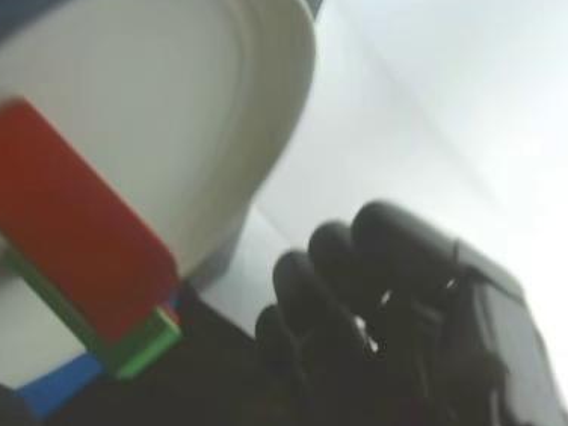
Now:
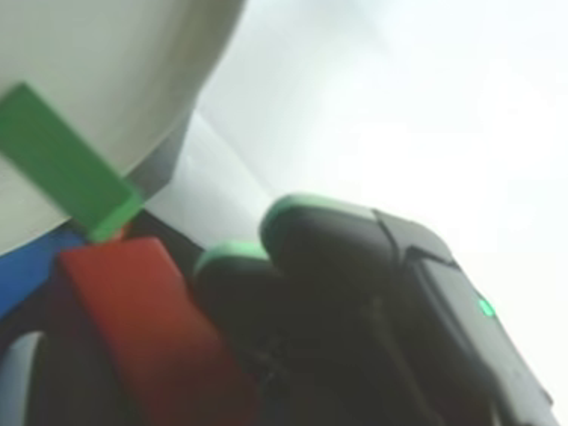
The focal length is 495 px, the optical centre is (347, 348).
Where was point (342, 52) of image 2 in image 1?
[405, 155]
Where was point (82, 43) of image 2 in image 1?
[123, 167]
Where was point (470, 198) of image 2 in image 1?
[547, 304]
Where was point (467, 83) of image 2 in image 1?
[546, 188]
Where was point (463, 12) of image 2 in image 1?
[543, 116]
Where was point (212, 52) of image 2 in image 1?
[264, 167]
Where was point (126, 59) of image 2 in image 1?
[173, 178]
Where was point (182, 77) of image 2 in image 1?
[232, 193]
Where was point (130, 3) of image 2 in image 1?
[176, 126]
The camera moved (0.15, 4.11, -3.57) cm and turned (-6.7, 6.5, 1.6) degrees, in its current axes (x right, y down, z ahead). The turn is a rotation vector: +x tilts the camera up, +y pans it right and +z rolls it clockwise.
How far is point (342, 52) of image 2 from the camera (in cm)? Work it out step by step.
Same point in image 1: (405, 155)
Lens distortion: small
Without the rotation = (405, 155) rotated by (6.7, -6.5, -1.6) degrees = (344, 85)
Disparity in y = 85 − 52 = 33 px
Pixels from centre = 85 − 348 = -263 px
Depth = (focal length × move down − pixels from centre × move ahead) ÷ disparity = (495 × 4.11 − (-263) × (-3.57)) ÷ 33 = (2034.45 − 938.91) ÷ 33 = 1095.54 ÷ 33 = 33.2 cm
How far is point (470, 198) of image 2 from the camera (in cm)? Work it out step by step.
Same point in image 1: (547, 304)
Lens distortion: small
Without the rotation = (547, 304) rotated by (6.7, -6.5, -1.6) degrees = (485, 243)
Disparity in y = 243 − 198 = 45 px
Pixels from centre = 243 − 348 = -105 px
Depth = (focal length × move down − pixels from centre × move ahead) ÷ disparity = (495 × 4.11 − (-105) × (-3.57)) ÷ 45 = (2034.45 − 374.85) ÷ 45 = 1659.6 ÷ 45 = 36.9 cm
